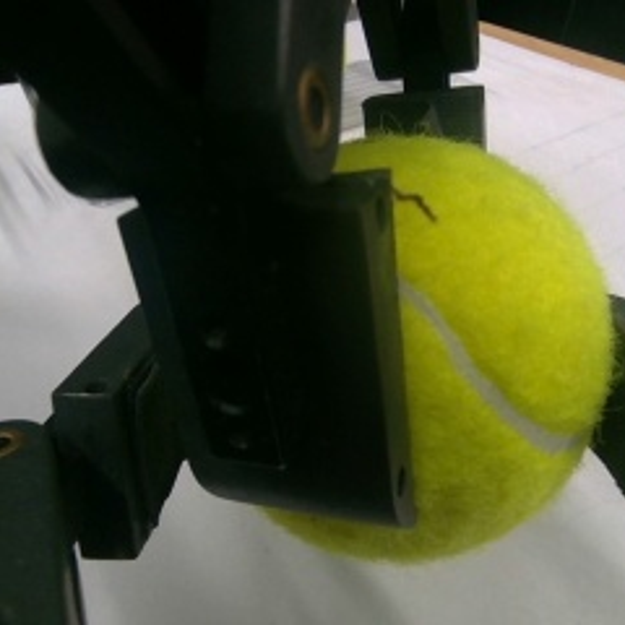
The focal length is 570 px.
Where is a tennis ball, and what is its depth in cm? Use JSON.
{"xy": [509, 326], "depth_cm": 6.4}
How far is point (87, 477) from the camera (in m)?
0.068
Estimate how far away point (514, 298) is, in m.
0.064
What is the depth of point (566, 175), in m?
0.309
